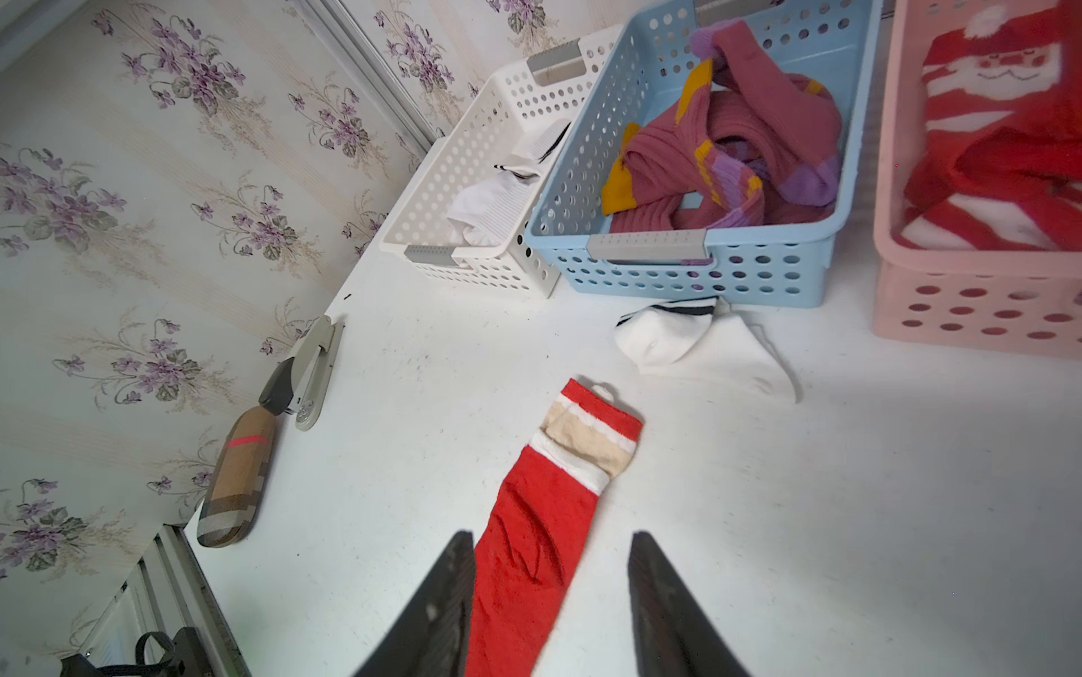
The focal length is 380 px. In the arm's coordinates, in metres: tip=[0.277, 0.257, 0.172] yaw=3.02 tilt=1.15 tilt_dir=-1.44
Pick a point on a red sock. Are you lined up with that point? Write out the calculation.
Red sock: at (580, 449)
Going straight down, the gripper lands at: (688, 594)
Offset right in the picture ≈ -0.059 m
Offset up in the picture ≈ 0.085 m
Picture right, in the arm's axes = (cos(yaw), sin(yaw)) = (cos(3.02), sin(3.02)) = (-0.993, 0.121)
Picture up, in the arm's axes = (-sin(yaw), cos(yaw)) = (-0.121, -0.993)
Move = offset right × picture right + offset up × picture up = -0.059 × (-0.993, 0.121) + 0.085 × (-0.121, -0.993) = (0.048, -0.092) m
Target = tip + move = (0.277, 0.257) + (0.048, -0.092) = (0.325, 0.165) m
Distance to move = √(0.048² + (-0.092)²) = 0.104 m
Lined up (within 0.02 m)? 0.104 ≥ 0.02, so no
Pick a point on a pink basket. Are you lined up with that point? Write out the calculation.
Pink basket: at (971, 299)
Going straight down, the gripper lands at: (688, 594)
Offset right in the picture ≈ 0.158 m
Offset up in the picture ≈ 0.101 m
Picture right, in the arm's axes = (cos(yaw), sin(yaw)) = (cos(3.02), sin(3.02)) = (-0.993, 0.121)
Picture up, in the arm's axes = (-sin(yaw), cos(yaw)) = (-0.121, -0.993)
Move = offset right × picture right + offset up × picture up = 0.158 × (-0.993, 0.121) + 0.101 × (-0.121, -0.993) = (-0.169, -0.081) m
Target = tip + move = (0.277, 0.257) + (-0.169, -0.081) = (0.108, 0.176) m
Distance to move = √((-0.169)² + (-0.081)²) = 0.187 m
Lined up (within 0.02 m)? 0.187 ≥ 0.02, so no
